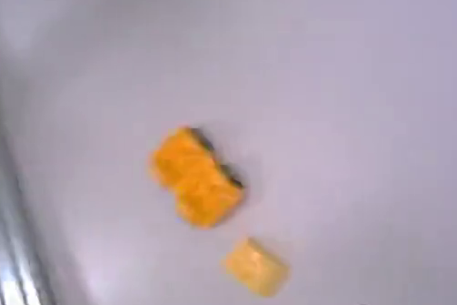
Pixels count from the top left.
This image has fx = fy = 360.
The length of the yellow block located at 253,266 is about 5.3 cm.
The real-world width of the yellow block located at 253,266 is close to 3.6 cm.
